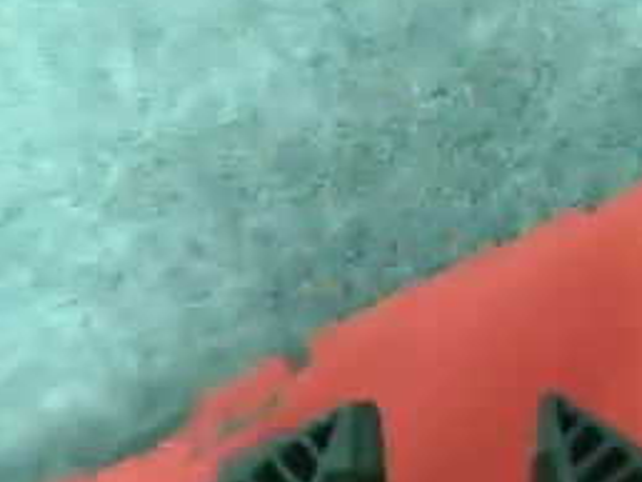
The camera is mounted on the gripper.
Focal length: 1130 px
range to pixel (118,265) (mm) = 209
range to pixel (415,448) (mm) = 179
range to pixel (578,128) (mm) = 212
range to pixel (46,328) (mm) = 207
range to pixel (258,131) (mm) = 215
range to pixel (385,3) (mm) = 220
